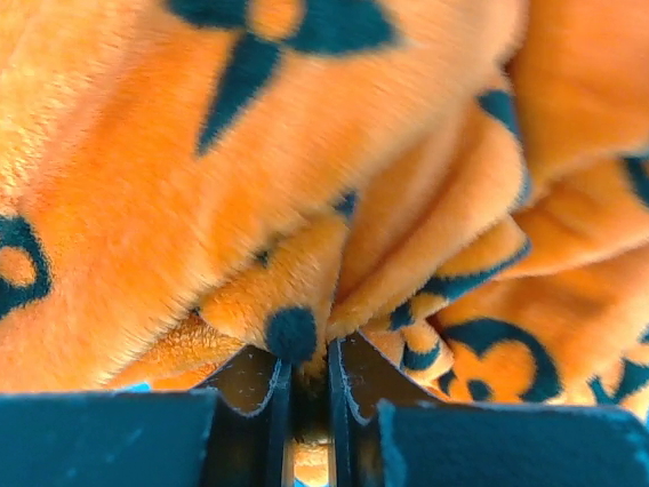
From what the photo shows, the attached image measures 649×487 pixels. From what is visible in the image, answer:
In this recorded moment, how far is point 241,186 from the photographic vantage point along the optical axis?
0.302 ft

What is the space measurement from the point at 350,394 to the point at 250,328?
3.2 cm

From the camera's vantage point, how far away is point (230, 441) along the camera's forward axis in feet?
0.10

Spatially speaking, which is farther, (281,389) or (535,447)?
(281,389)

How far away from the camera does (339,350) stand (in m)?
0.10

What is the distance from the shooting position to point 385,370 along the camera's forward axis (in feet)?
0.28

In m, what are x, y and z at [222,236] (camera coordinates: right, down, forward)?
(-0.021, -0.002, 0.093)

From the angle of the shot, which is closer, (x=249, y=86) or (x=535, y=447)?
(x=535, y=447)

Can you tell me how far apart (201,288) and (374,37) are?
0.06m

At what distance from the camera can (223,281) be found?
95 millimetres

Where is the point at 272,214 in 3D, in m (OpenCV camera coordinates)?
(-0.011, -0.006, 0.092)

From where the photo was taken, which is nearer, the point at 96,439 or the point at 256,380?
the point at 96,439

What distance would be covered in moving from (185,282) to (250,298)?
0.56 inches

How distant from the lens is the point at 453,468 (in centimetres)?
2.9

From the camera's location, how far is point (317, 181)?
0.301ft

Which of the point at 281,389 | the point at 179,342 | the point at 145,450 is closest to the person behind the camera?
the point at 145,450

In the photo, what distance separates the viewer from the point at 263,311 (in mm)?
96

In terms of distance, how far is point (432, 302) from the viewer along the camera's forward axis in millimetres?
128

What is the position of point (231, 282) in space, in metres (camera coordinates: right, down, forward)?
(-0.020, 0.009, 0.098)

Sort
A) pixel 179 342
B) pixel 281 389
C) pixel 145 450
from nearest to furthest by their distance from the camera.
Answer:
pixel 145 450 → pixel 281 389 → pixel 179 342

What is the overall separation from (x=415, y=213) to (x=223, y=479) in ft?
0.28

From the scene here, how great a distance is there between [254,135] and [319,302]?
0.04 meters
